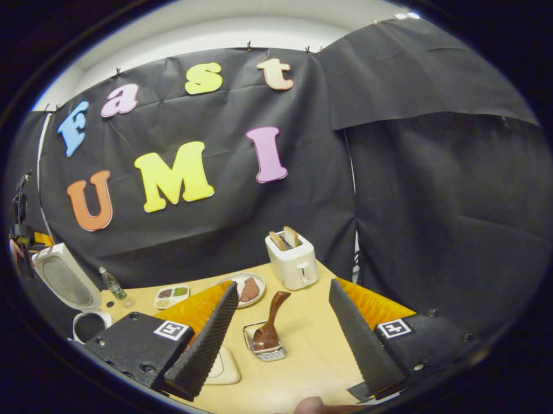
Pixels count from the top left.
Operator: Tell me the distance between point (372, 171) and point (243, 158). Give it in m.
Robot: 0.661 m
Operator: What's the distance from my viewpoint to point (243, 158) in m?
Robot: 0.860 m
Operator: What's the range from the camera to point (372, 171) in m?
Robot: 0.875 m
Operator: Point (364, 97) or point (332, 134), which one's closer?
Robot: point (364, 97)
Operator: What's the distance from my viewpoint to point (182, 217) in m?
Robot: 0.798 m
